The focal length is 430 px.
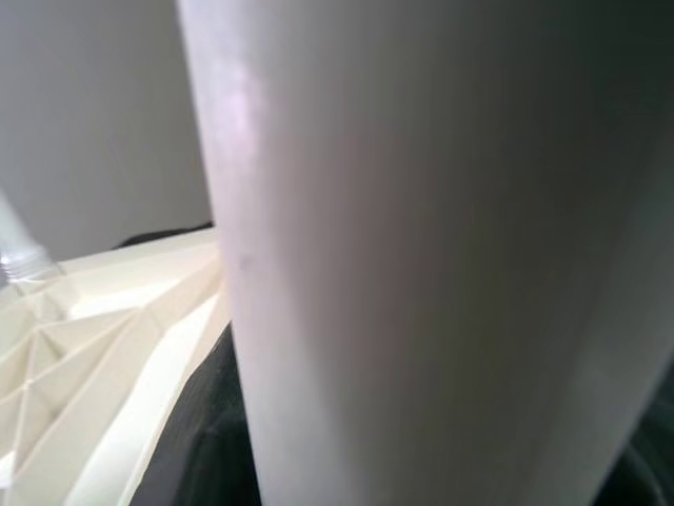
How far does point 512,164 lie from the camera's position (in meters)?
0.045

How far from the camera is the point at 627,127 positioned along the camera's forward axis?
0.149 ft

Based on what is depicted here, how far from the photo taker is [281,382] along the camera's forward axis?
0.060 meters

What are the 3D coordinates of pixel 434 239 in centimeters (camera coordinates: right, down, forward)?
(1.1, -0.1, 4.8)

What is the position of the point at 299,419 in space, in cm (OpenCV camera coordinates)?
(-0.5, 2.4, 6.0)

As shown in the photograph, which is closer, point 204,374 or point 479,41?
point 479,41

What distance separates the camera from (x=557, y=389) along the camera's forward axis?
0.187ft

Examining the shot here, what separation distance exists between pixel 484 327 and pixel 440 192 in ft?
0.059

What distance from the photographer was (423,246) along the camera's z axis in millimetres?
49

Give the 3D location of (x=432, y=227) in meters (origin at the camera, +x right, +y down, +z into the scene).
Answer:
(0.011, -0.002, 0.048)

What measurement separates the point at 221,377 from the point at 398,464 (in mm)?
29

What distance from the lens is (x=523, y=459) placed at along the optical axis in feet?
0.200

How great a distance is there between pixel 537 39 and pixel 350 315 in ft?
0.119

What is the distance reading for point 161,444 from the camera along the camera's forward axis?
0.198ft

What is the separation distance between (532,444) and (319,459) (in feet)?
0.100

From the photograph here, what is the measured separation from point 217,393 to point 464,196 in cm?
4.5

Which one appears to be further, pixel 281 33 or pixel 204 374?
pixel 204 374

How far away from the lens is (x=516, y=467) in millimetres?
61

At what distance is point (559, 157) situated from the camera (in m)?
0.045
